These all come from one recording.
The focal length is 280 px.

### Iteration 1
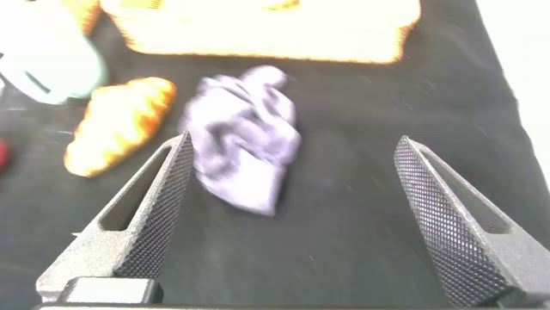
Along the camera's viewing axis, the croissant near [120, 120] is 34 centimeters out.

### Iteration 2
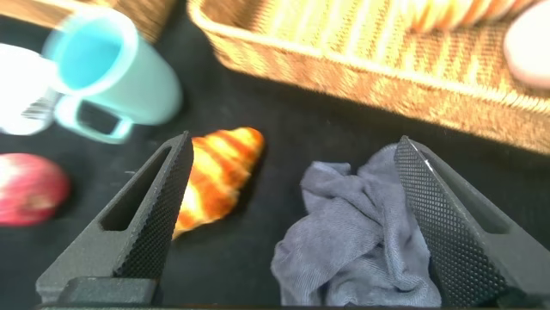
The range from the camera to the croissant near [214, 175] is 25 centimeters.
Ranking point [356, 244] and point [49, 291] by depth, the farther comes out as point [356, 244].

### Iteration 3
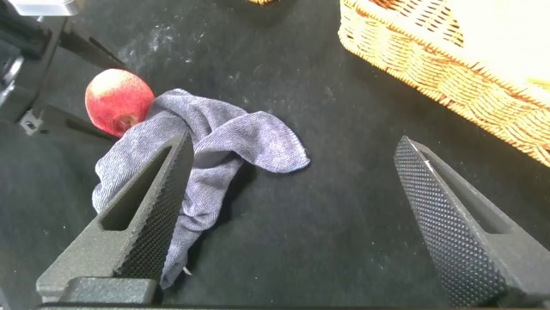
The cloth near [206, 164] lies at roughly 26 centimeters from the camera.

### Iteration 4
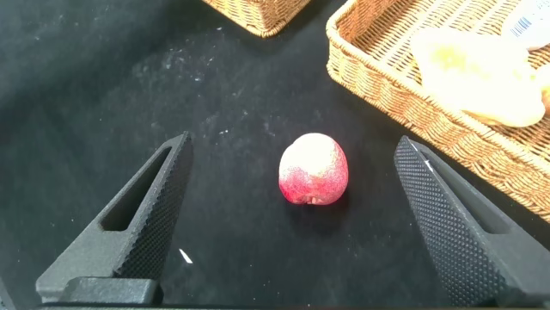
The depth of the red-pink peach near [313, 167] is 25 centimeters.
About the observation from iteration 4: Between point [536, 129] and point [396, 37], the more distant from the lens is point [396, 37].

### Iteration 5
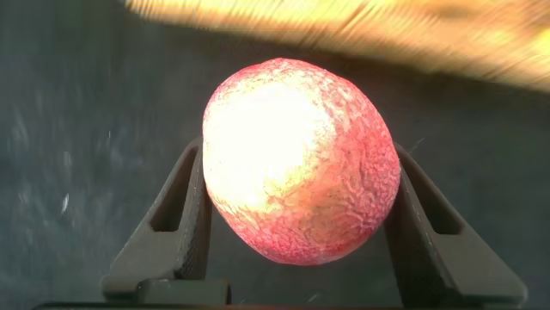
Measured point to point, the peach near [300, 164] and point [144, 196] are 17 centimeters apart.
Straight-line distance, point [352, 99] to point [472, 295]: 6 centimeters.
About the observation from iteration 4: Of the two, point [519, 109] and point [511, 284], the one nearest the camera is point [511, 284].
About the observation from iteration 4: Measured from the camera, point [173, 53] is 42 centimeters away.
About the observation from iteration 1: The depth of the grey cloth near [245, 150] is 30 centimeters.
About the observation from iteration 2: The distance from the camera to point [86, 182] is 31 centimeters.
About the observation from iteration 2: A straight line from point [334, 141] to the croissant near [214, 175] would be 12 centimeters long.
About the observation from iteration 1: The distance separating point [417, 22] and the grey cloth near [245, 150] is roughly 34 centimeters.
